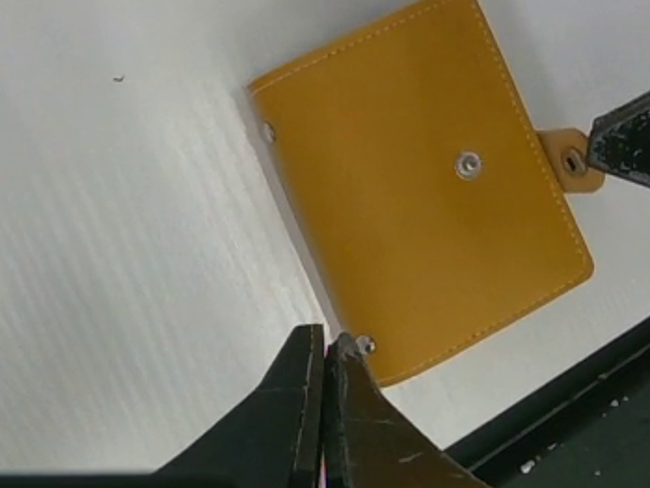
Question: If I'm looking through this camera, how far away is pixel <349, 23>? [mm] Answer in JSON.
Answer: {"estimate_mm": 240}

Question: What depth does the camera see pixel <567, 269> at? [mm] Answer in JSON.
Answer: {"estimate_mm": 235}

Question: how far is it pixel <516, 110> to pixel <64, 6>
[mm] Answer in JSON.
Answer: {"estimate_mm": 139}

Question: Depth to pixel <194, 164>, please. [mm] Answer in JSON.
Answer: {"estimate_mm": 222}

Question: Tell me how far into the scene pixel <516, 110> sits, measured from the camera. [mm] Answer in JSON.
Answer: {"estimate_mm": 231}

